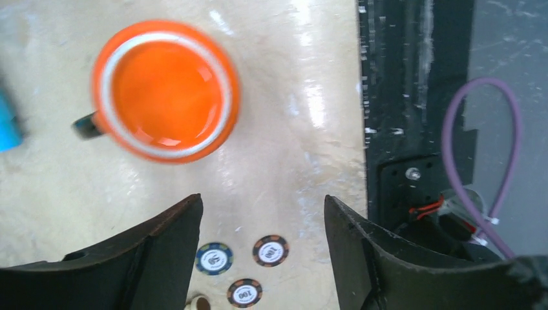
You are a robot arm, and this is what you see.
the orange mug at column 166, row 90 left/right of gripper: Left
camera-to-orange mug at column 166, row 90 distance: 16.1 centimetres
